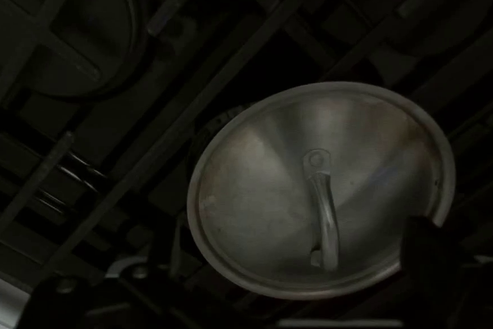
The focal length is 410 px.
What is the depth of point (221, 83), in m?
0.26
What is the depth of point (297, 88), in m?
0.25
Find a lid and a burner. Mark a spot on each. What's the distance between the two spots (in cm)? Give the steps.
Lid: at (328, 163), depth ≈ 28.4 cm
Burner: at (96, 27), depth ≈ 26.6 cm
Difference in the image plane ≈ 17.6 cm
Depth difference = 28.4 - 26.6 = 1.8 cm
Straight-line distance = √(difference in the image plane² + depth difference²) = √(17.6² + 1.8²) = 17.7 cm
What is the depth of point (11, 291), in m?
0.39
